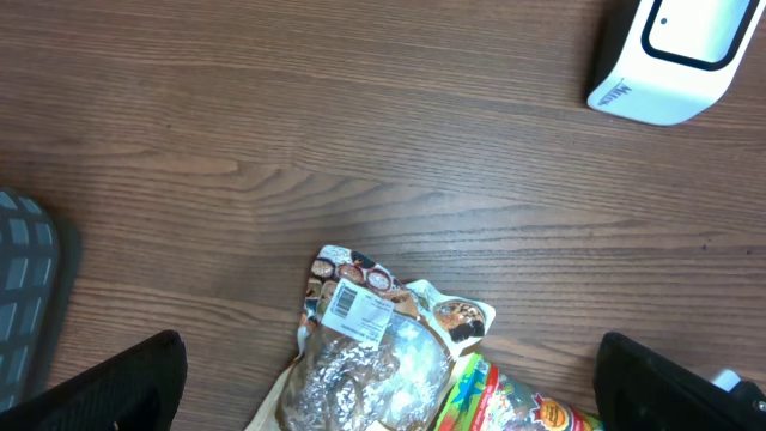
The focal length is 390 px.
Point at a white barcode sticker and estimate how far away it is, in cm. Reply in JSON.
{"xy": [357, 315], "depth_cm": 30.6}
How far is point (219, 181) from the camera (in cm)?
34.9
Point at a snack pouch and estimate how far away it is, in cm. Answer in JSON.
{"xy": [391, 334], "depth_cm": 30.3}
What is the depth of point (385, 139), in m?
0.355
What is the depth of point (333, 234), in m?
0.346
